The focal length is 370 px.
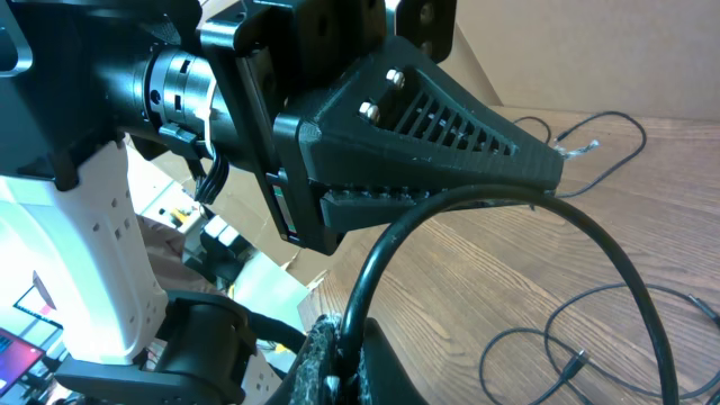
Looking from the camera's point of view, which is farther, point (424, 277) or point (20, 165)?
point (424, 277)

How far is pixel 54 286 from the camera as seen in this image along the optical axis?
24.3cm

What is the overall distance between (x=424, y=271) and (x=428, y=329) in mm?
139

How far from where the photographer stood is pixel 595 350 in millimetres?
474

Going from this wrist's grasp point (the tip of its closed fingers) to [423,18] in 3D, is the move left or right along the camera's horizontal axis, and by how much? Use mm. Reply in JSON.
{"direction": "right", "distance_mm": 32}

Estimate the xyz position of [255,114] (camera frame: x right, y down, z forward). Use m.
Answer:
(-0.032, -0.028, 0.116)

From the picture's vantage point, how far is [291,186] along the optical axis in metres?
0.130

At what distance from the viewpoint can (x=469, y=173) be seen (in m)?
0.111

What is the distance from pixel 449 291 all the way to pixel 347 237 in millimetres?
422

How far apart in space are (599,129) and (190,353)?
2.606ft

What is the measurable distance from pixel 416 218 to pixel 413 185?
0.96 inches

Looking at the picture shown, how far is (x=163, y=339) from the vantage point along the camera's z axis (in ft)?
1.054

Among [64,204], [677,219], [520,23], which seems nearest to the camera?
[64,204]

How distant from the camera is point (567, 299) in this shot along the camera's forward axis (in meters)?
0.541

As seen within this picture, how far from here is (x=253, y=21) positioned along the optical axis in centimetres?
10.2

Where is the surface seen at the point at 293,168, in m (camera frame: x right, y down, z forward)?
(-0.021, -0.011, 0.122)

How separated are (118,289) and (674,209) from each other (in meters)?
0.684

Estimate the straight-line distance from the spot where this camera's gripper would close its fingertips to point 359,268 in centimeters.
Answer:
87.3

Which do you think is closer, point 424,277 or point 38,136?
point 38,136

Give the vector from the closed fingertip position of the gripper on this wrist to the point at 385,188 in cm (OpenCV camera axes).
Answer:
(1.0, -3.9, 2.9)

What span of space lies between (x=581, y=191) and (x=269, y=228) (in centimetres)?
70.0

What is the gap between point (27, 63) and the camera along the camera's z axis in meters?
0.147

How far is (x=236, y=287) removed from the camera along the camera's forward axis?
134.08 inches

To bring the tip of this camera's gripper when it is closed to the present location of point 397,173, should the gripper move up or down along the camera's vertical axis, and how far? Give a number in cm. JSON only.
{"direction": "up", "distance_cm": 4.3}

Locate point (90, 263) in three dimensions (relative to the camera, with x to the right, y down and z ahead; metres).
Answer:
(-0.167, 0.040, 0.227)

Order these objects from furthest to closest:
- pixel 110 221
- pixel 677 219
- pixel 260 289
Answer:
pixel 260 289 > pixel 677 219 > pixel 110 221
